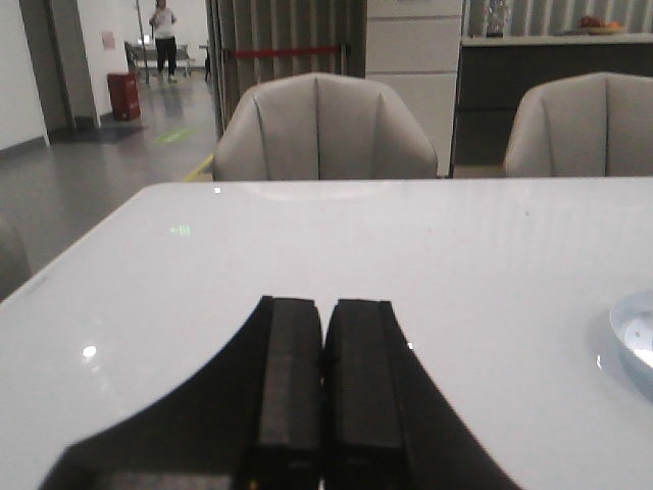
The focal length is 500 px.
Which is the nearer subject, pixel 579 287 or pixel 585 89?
pixel 579 287

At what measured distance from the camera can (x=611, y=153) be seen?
109.7 cm

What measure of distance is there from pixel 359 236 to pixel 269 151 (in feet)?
1.87

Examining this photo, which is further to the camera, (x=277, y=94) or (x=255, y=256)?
(x=277, y=94)

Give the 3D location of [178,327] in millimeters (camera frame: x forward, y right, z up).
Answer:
(474, -141, -99)

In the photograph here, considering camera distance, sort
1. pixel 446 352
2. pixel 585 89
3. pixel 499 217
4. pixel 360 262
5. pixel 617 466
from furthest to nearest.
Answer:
pixel 585 89 > pixel 499 217 > pixel 360 262 > pixel 446 352 > pixel 617 466

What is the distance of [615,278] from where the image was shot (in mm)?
547

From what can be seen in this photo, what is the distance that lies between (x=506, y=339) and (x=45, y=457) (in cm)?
36.5

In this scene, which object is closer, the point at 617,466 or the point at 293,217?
the point at 617,466

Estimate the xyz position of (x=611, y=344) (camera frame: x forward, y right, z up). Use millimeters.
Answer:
(434, 244, -105)

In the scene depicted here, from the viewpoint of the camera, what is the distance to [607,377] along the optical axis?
39.4cm

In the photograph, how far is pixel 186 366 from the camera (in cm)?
41.7

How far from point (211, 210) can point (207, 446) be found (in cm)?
73.9

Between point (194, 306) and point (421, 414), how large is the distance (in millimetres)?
459

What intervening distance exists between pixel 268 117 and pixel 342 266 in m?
0.68

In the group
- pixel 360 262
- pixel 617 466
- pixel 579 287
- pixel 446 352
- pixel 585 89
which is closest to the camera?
pixel 617 466

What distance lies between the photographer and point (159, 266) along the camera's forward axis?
0.60 meters

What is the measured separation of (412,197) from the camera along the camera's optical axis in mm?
829

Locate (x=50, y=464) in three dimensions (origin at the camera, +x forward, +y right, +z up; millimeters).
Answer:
(326, -179, -157)

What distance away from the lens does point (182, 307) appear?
1.668 ft

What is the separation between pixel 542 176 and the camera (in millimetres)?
1053

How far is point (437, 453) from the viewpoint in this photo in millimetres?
72

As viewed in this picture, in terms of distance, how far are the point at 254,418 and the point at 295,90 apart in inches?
46.58
